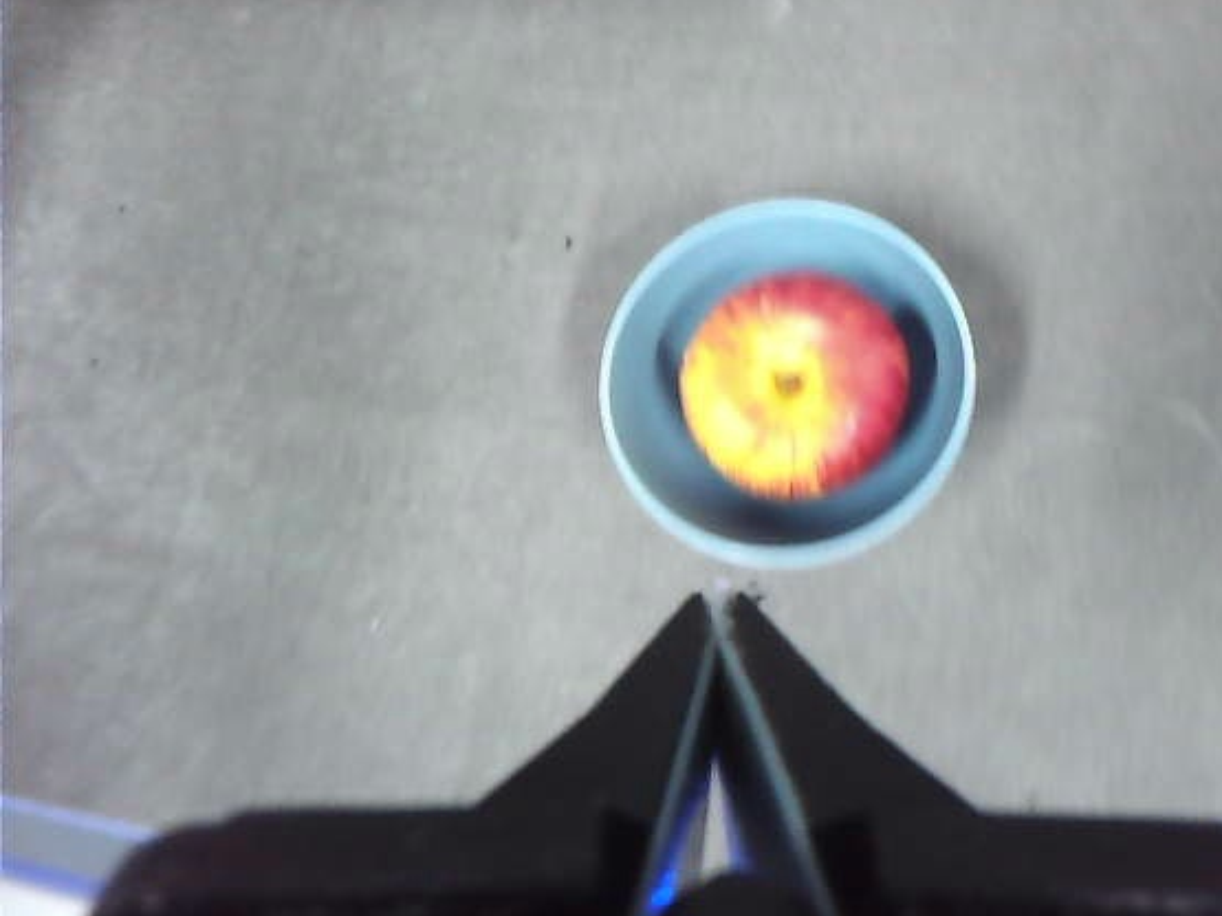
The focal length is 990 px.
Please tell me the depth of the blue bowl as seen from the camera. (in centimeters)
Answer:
34.8 centimetres
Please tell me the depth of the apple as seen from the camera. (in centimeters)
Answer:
31.4 centimetres
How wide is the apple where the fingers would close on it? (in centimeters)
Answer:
7.5 centimetres
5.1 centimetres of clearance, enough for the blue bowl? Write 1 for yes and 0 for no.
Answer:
0
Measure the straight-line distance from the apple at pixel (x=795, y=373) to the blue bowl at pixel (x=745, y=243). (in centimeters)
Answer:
6.1 centimetres
